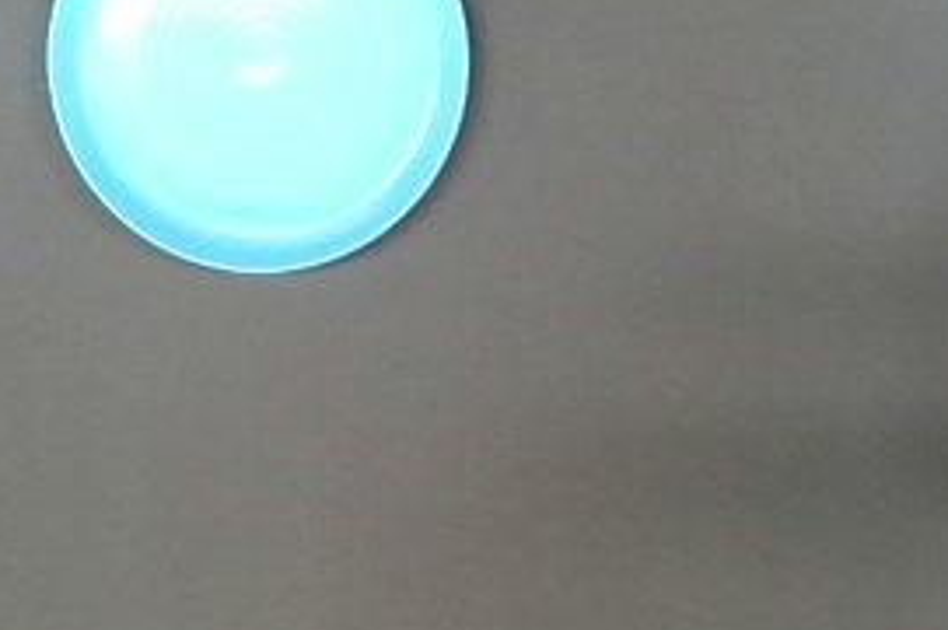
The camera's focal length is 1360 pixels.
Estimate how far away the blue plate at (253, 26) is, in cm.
60.0
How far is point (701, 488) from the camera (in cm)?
63.1
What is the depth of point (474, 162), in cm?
61.6
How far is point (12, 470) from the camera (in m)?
0.635
